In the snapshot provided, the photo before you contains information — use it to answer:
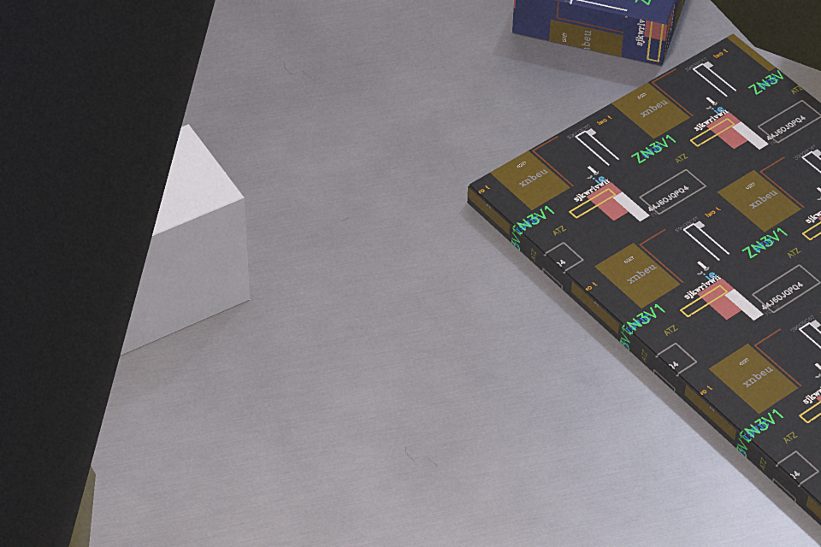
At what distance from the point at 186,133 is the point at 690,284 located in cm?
23.2

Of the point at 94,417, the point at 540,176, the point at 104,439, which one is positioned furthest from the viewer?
the point at 540,176

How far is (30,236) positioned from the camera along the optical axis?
707 millimetres

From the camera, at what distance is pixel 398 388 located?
1.08 meters

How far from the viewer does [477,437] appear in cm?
106.1

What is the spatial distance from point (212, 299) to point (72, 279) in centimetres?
37.3

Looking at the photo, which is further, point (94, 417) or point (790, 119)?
point (790, 119)

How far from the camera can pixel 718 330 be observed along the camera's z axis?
1087 millimetres

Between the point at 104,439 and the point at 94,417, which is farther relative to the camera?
the point at 104,439

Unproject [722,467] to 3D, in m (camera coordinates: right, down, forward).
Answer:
(0.132, 0.082, 1.051)

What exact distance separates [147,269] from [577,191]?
8.24 inches

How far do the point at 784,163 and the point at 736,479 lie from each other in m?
0.18

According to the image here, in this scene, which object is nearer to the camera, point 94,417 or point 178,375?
point 94,417

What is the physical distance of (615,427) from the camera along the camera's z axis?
3.494 feet

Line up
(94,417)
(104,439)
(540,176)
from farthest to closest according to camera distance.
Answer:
(540,176)
(104,439)
(94,417)

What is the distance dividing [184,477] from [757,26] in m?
0.51

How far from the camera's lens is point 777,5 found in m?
0.58

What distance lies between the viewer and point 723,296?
110.0 centimetres

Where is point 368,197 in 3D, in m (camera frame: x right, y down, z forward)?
(-0.020, -0.035, 1.153)

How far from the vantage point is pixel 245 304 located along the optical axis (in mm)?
1109

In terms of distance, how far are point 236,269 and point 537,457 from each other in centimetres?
15.7

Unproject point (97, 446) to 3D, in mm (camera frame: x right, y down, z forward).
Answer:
(-133, 73, 1055)

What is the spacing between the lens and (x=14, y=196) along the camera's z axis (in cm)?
69.7
